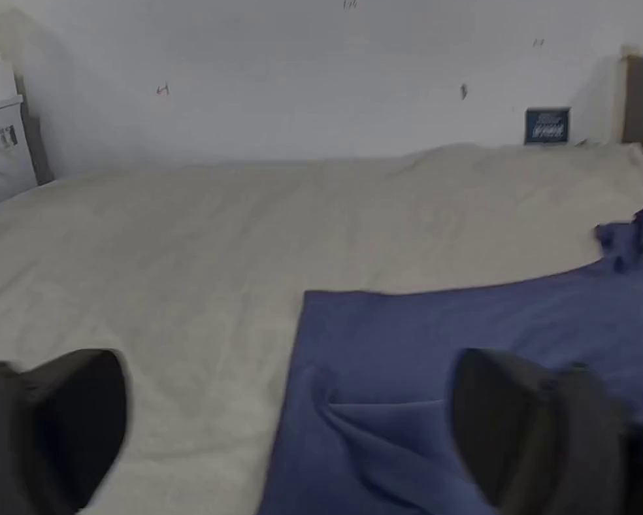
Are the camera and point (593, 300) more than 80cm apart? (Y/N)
N

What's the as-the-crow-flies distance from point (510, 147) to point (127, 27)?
around 132.6cm

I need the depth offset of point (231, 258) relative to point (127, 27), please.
around -35.8cm

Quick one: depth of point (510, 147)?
around 103.3cm

